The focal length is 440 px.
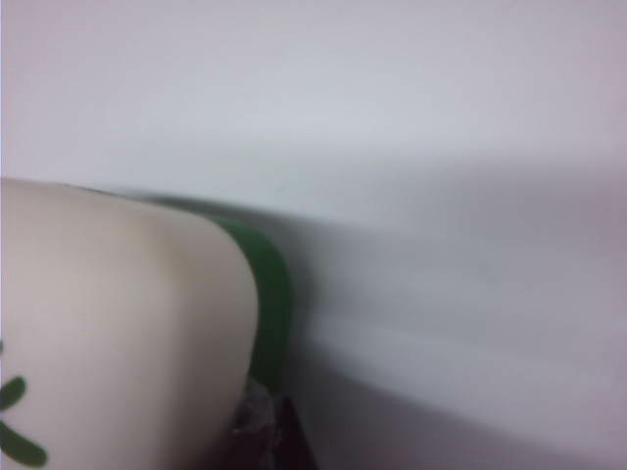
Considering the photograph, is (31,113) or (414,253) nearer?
(414,253)

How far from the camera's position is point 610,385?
0.338 ft

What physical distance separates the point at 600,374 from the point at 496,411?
1.00 inches

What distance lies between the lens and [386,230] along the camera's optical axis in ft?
0.405

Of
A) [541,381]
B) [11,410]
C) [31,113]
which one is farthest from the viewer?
[31,113]

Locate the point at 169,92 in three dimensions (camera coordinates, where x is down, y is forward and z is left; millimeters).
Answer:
(-48, 153, 51)

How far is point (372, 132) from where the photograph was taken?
0.126 metres

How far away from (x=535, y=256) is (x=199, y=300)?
3.17 inches

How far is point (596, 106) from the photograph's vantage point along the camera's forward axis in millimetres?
107

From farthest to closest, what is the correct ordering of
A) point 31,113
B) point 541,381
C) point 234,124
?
1. point 31,113
2. point 234,124
3. point 541,381

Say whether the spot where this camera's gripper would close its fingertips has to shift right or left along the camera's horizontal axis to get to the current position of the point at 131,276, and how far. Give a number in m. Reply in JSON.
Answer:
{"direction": "left", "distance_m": 0.023}

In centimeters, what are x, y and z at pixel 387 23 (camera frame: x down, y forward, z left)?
(-6.0, 12.7, -1.9)

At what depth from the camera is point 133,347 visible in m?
0.075

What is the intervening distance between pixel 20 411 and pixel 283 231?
0.257 feet

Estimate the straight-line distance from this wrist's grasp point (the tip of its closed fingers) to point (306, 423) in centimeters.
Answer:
3.7

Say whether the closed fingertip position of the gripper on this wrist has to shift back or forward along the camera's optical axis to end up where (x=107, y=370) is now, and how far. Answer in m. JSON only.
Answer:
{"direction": "back", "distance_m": 0.021}

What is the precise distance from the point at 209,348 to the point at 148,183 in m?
0.090

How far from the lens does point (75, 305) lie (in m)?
0.075

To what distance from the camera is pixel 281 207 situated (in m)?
0.135

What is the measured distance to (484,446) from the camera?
11.2 cm

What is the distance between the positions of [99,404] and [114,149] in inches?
4.35

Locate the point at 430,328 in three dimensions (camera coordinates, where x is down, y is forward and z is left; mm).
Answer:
(25, 118, -29)

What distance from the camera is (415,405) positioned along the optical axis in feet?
0.387

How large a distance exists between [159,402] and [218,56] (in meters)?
0.112

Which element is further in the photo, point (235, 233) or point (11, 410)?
point (235, 233)

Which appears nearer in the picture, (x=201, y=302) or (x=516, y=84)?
(x=201, y=302)

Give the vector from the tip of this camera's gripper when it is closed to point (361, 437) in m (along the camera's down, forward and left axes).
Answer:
(0.019, 0.027, -0.021)
